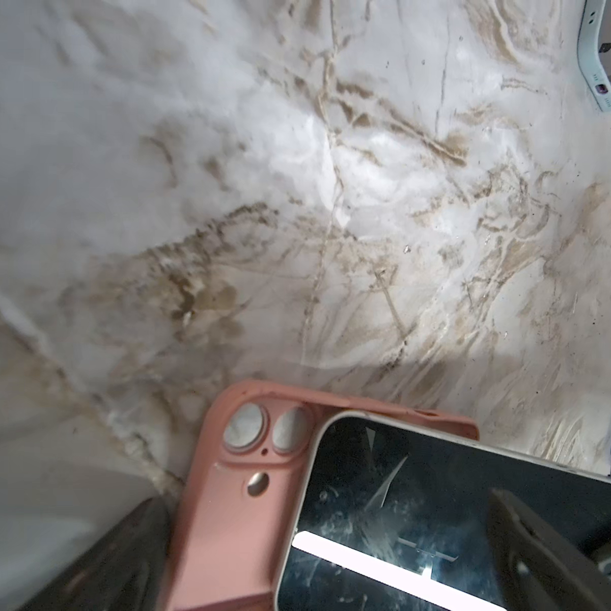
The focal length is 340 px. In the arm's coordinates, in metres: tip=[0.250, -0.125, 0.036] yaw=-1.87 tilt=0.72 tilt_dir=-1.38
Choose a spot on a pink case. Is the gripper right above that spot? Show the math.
Pink case: at (233, 529)
Going straight down, the gripper lands at: (281, 480)
Gap right in the image: about -0.016 m
Gap up in the image: about -0.010 m
Image right, in the arm's axes = (cos(yaw), sin(yaw)) = (cos(-1.87), sin(-1.87)) = (-0.295, -0.956)
Image up, in the arm's axes = (-sin(yaw), cos(yaw)) = (0.956, -0.295)
Move = gap right * image right + gap up * image up = -0.016 * (-0.295, -0.956) + (-0.010) * (0.956, -0.295) = (-0.005, 0.018) m
Goal = tip + move = (0.250, -0.125) + (-0.005, 0.018) = (0.245, -0.107) m
Distance to move = sqrt((-0.005)^2 + 0.018^2) = 0.019 m
Lined up (within 0.02 m)? 0.019 < 0.02, so yes
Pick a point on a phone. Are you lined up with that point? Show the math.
Phone: at (389, 546)
Going straight down, the gripper lands at: (281, 480)
Gap right in the image: about 0.031 m
Gap up in the image: about -0.027 m
Image right, in the arm's axes = (cos(yaw), sin(yaw)) = (cos(-1.87), sin(-1.87)) = (-0.295, -0.956)
Image up, in the arm's axes = (-sin(yaw), cos(yaw)) = (0.956, -0.295)
Move = gap right * image right + gap up * image up = 0.031 * (-0.295, -0.956) + (-0.027) * (0.956, -0.295) = (-0.035, -0.022) m
Goal = tip + move = (0.250, -0.125) + (-0.035, -0.022) = (0.215, -0.147) m
Distance to move = sqrt((-0.035)^2 + (-0.022)^2) = 0.041 m
Lined up (within 0.02 m)? 0.041 >= 0.02, so no
